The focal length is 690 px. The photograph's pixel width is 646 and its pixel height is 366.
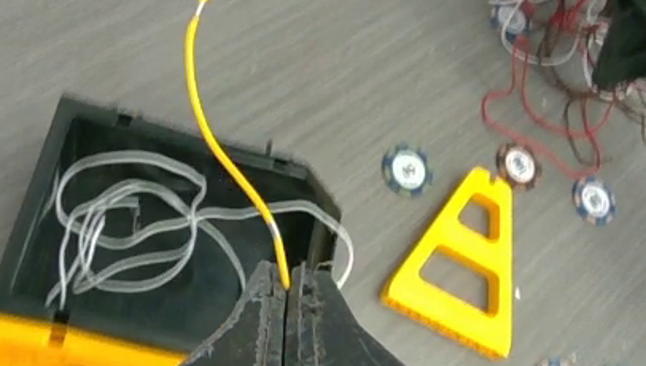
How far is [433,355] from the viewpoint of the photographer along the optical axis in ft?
1.537

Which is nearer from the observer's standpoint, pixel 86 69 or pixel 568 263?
pixel 86 69

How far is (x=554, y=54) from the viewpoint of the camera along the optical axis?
0.611 m

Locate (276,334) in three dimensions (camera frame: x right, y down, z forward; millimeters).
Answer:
(-7, 22, 101)

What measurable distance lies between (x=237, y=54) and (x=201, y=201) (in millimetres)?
131

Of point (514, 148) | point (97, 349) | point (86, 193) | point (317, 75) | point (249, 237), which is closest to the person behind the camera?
point (97, 349)

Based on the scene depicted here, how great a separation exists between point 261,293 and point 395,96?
1.404ft

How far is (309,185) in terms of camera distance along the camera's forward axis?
0.405 m

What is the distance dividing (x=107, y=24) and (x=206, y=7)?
0.241 feet

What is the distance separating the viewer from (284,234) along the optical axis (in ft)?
1.433

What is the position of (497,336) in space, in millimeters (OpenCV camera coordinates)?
(119, 105, 472)

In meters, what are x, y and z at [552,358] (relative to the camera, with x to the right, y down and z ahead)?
(0.167, 0.128, 0.499)

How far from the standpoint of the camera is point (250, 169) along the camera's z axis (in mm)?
390

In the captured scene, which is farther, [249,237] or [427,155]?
[427,155]

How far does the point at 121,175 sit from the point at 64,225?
5.1 cm

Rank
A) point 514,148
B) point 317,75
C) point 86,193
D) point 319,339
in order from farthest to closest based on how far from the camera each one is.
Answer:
point 514,148 → point 317,75 → point 86,193 → point 319,339

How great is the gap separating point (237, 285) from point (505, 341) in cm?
18.8

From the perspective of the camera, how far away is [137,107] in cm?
46.0

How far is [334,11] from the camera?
545 millimetres

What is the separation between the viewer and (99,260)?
410mm

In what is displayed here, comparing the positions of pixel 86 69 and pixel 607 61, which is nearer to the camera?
pixel 86 69

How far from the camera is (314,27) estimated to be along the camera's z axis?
1.750 feet

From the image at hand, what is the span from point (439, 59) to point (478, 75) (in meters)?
0.035
